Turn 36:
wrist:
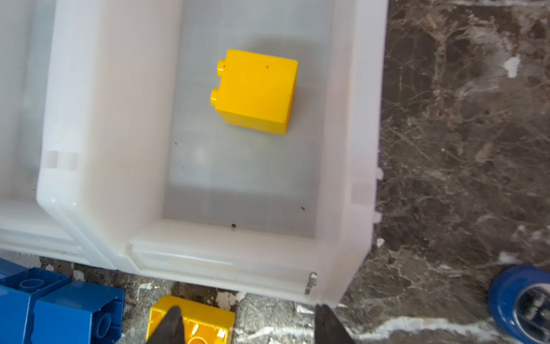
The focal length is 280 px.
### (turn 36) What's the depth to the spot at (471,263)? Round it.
17cm.

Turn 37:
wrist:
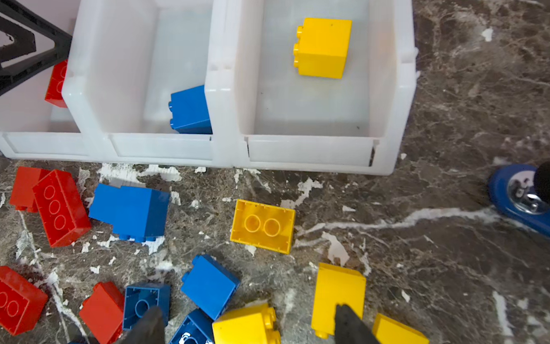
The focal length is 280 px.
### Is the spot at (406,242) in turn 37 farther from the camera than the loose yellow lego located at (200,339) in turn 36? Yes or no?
Yes.

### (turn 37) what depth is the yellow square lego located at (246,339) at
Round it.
20cm.

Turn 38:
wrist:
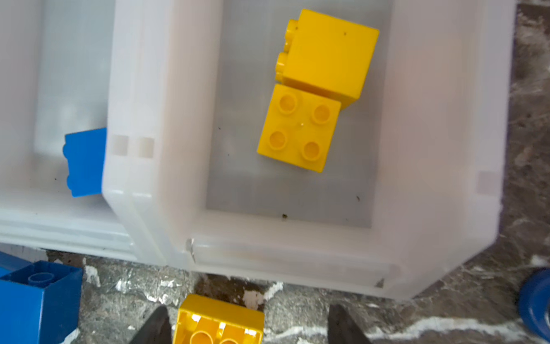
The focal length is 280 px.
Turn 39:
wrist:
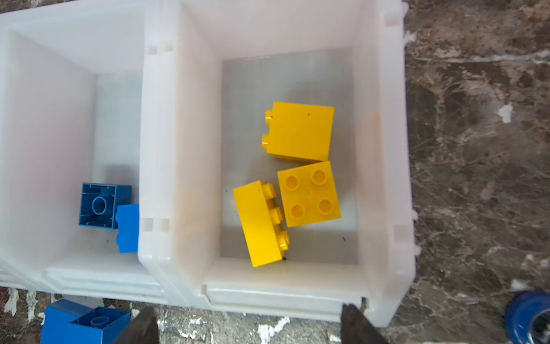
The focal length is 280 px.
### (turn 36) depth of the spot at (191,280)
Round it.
15cm.

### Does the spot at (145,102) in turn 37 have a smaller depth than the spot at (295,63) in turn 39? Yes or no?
No.

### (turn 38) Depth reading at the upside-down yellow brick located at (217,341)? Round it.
16cm.

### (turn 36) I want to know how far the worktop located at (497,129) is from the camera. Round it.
17cm.

